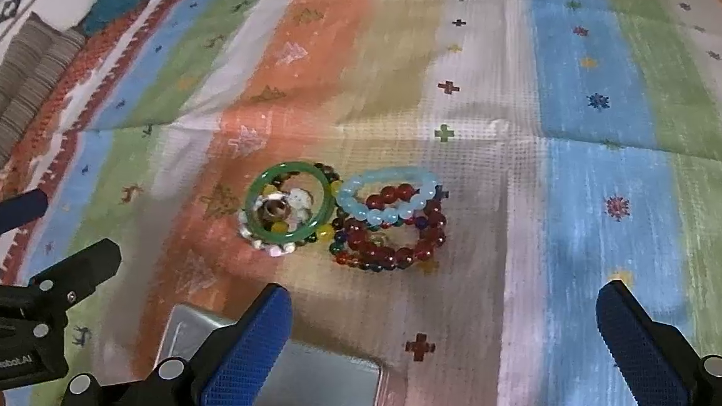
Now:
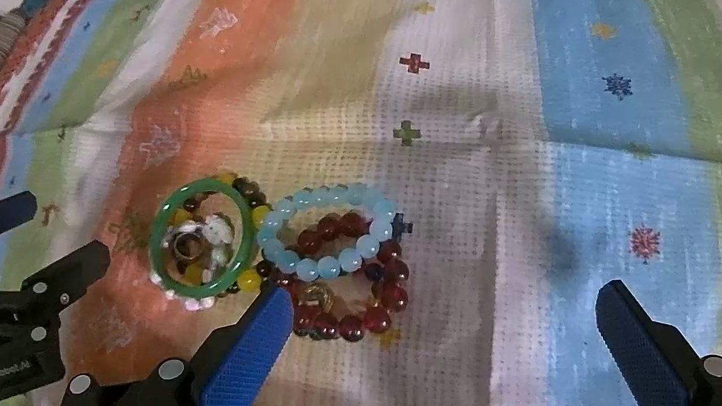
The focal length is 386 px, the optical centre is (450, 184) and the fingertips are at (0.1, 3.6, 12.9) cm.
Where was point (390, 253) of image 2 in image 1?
[433, 208]
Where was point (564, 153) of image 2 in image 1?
[554, 144]
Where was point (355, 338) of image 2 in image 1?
[406, 266]
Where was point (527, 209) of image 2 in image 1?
[529, 181]
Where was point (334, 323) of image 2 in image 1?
[392, 253]
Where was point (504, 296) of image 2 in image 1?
[513, 237]
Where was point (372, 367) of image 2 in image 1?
[417, 289]
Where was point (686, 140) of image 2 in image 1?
[652, 137]
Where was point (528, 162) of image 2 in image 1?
[529, 151]
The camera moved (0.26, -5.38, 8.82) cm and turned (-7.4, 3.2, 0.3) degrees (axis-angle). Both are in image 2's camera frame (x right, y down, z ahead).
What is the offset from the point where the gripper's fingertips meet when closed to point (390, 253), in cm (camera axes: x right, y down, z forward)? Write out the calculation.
In image 1: (433, 208)
Lens distortion: small
Corrected for the turn = (433, 208) rotated by (7.4, -3.2, -0.3) degrees = (411, 158)
Shift in y = 158 - 253 = -95 px
Pixels from centre = 158 - 184 = -26 px
Depth = (focal length · move down - pixels from centre · move ahead) / shift = (386 · (-5.38) - (-26) · 8.82) / (-95) = (-2076.68 - (-229.32)) / (-95) = -1847.36 / (-95) = 19.4 cm
Right of the camera = (x - centre x) · depth / focal length = (390 - 450) · 19.4 / 386 = -3.0 cm
Down from the camera = (y - centre y) · depth / focal length = (253 - 184) · 19.4 / 386 = 3.5 cm
From the fingertips = (right, down, depth) - fingertips = (-3.0, 3.5, 19.4) - (0.1, 3.6, 12.9) = (-3.1, -0.1, 6.5) cm
If I closed now, would that point be between the fingertips? no
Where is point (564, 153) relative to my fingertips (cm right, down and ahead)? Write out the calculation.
In image 1: (554, 144)
Lens distortion: small
Corrected for the turn = (554, 144) rotated by (7.4, -3.2, -0.3) degrees = (533, 93)
Shift in y = 93 - 153 = -60 px
Pixels from centre = 93 - 184 = -91 px
Depth = (focal length · move down - pixels from centre · move ahead) / shift = (386 · (-5.38) - (-91) · 8.82) / (-60) = (-2076.68 - (-802.62)) / (-60) = -1274.06 / (-60) = 21.2 cm
Right of the camera ≈ 6.5 cm
Down from the camera ≈ -1.8 cm
From the fingertips = (right, down, depth) - fingertips = (6.5, -1.8, 21.2) - (0.1, 3.6, 12.9) = (6.4, -5.4, 8.3) cm
If I closed now, would that point be between the fingertips? no
